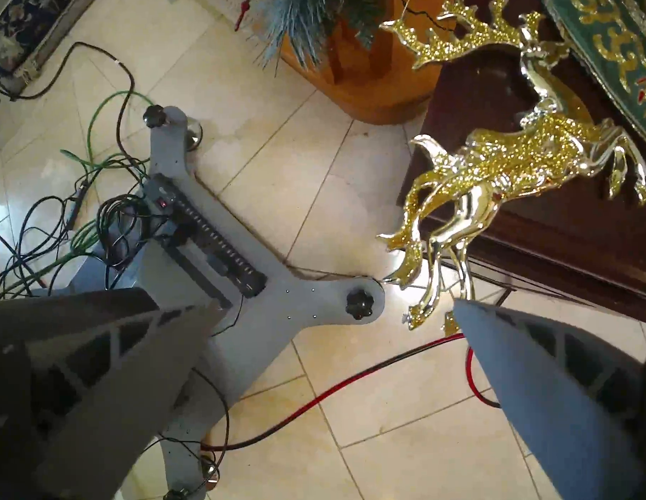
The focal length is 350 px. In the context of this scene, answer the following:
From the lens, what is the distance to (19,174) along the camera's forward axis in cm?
106.5

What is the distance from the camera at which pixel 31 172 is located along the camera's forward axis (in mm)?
1053

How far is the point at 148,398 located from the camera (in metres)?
0.078

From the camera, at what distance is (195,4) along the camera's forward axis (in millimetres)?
955

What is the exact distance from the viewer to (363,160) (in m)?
0.848

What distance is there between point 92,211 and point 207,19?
68.0 cm

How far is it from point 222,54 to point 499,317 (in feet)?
3.550

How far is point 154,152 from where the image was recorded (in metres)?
0.844

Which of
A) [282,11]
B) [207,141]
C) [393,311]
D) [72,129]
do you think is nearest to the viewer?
[282,11]

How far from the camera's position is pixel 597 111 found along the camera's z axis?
0.466 feet

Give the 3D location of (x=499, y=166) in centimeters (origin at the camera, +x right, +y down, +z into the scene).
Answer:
(7.4, -3.4, 13.6)

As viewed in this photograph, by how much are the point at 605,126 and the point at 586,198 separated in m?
0.036

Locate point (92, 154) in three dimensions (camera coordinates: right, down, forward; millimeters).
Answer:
(-723, -286, 1004)

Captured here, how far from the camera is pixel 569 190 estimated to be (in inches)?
5.69

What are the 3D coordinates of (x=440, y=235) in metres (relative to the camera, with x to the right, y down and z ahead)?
(0.051, -0.006, 0.147)

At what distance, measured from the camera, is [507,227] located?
152 mm

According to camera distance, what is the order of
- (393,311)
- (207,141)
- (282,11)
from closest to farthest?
1. (282,11)
2. (393,311)
3. (207,141)

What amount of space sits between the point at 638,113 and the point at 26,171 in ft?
4.956

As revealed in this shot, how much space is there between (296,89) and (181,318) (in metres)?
0.912

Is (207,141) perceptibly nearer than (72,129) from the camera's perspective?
Yes

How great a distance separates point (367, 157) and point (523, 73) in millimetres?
719

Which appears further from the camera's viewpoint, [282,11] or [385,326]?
[385,326]
